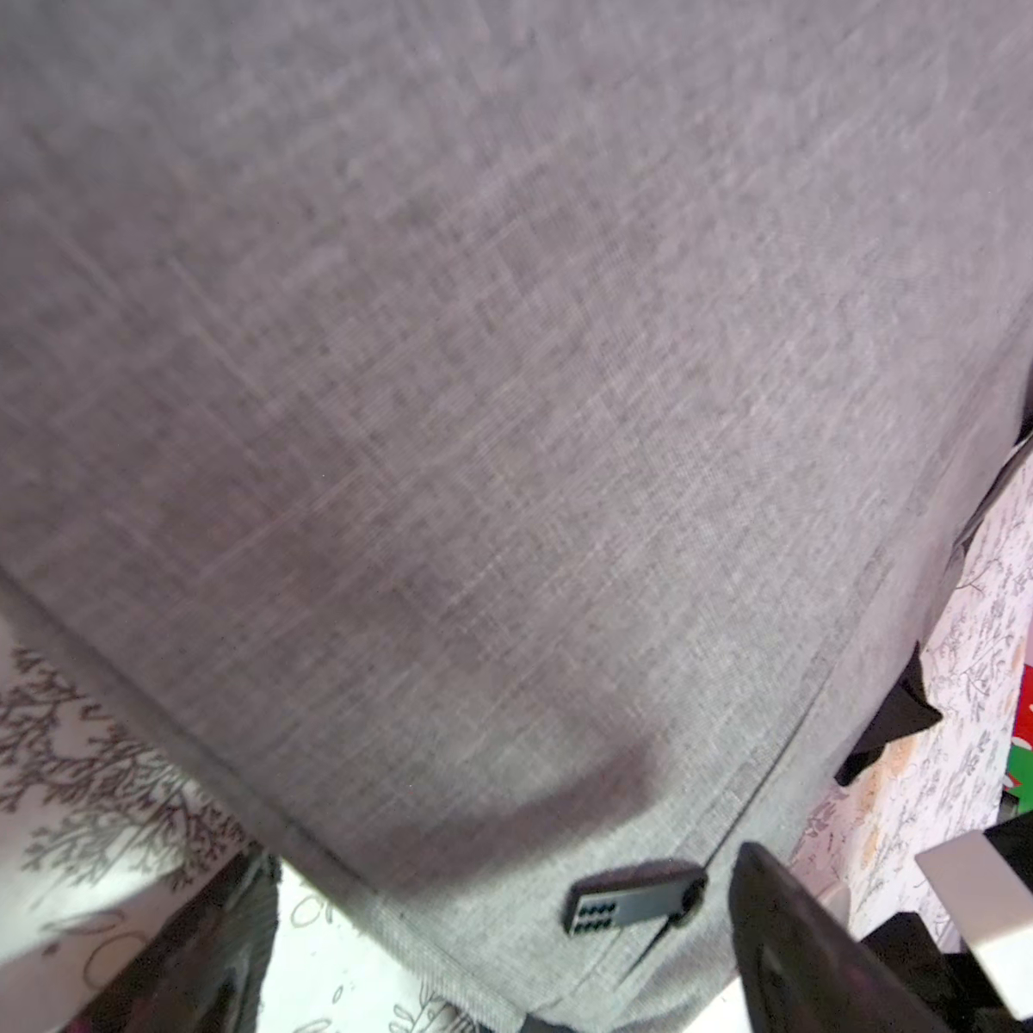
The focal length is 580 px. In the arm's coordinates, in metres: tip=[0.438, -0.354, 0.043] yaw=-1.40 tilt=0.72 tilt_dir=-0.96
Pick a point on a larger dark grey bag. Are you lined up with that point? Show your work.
Larger dark grey bag: at (441, 378)
Where the gripper would land if it went straight down: (512, 859)
Gap right in the picture ≈ -0.021 m
Gap up in the picture ≈ 0.071 m
Picture right, in the arm's axes = (cos(yaw), sin(yaw)) = (cos(-1.40), sin(-1.40)) = (0.170, -0.985)
Picture up, in the arm's axes = (-sin(yaw), cos(yaw)) = (0.985, 0.170)
Move = gap right × picture right + gap up × picture up = -0.021 × (0.170, -0.985) + 0.071 × (0.985, 0.170) = (0.066, 0.033) m
New position = tip + move = (0.438, -0.354) + (0.066, 0.033) = (0.504, -0.321) m
Distance to move = √(0.066² + 0.033²) = 0.074 m
Lined up (within 0.02 m)? 0.074 ≥ 0.02, so no
